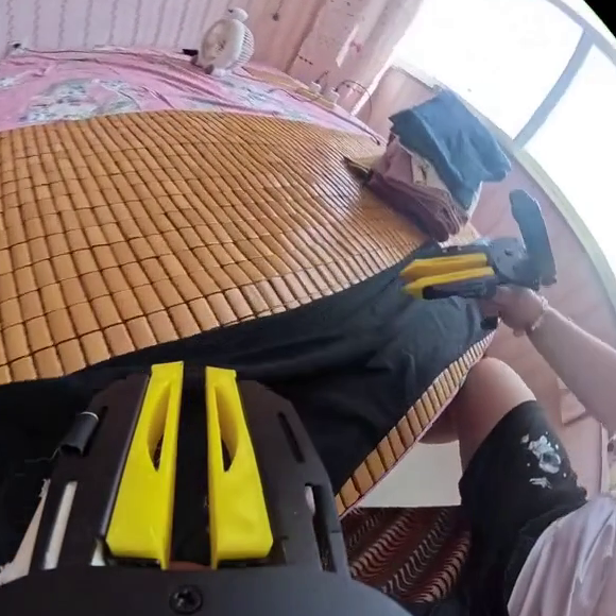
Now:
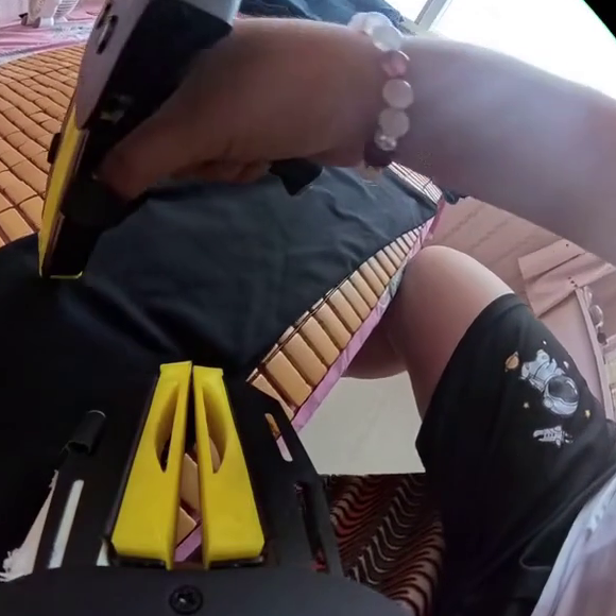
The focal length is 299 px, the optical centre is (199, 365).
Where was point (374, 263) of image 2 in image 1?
[455, 365]
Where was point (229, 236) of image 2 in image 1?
[393, 336]
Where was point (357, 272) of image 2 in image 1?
[447, 369]
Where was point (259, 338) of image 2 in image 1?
[404, 397]
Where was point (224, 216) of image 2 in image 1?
[390, 322]
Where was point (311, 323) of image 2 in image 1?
[425, 395]
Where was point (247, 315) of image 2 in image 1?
[401, 384]
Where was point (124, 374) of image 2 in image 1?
[355, 401]
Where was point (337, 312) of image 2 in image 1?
[435, 392]
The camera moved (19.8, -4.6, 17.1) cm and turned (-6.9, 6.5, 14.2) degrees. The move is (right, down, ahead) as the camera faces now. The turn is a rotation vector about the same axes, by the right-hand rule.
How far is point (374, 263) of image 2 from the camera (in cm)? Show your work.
In image 1: (455, 365)
Lens distortion: too large to triangulate
Depth ≈ 30.4 cm
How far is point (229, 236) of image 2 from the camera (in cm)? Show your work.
In image 1: (393, 336)
Lens distortion: too large to triangulate
Depth ≈ 24.9 cm
